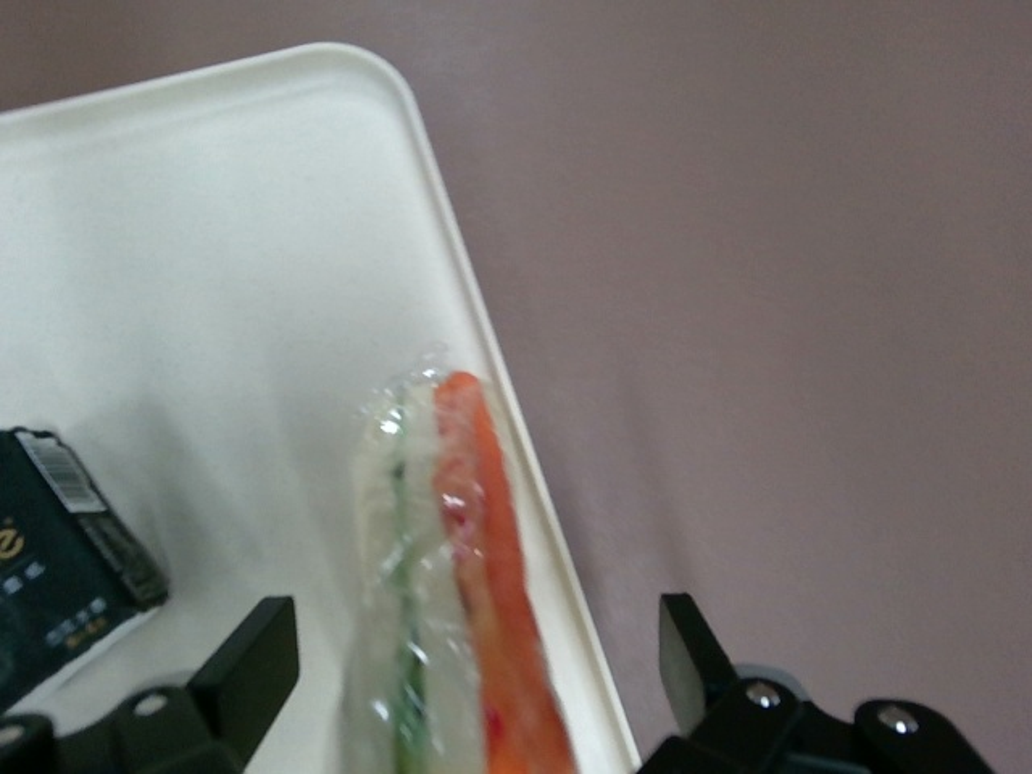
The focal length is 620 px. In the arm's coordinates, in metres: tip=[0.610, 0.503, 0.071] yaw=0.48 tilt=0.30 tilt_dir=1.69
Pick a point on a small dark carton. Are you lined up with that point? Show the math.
Small dark carton: at (68, 544)
Spot straight below the gripper: (481, 590)
Offset right in the picture ≈ -0.125 m
Offset up in the picture ≈ 0.012 m
Picture right, in the arm's axes = (cos(yaw), sin(yaw)) = (cos(0.48), sin(0.48)) = (0.887, 0.462)
Picture up, in the arm's axes = (-sin(yaw), cos(yaw)) = (-0.462, 0.887)
Move = offset right × picture right + offset up × picture up = -0.125 × (0.887, 0.462) + 0.012 × (-0.462, 0.887) = (-0.116, -0.047) m
Goal = tip + move = (0.610, 0.503) + (-0.116, -0.047) = (0.494, 0.456) m
Length of the move = √((-0.116)² + (-0.047)²) = 0.125 m
Lined up (within 0.02 m)? 0.125 ≥ 0.02, so no
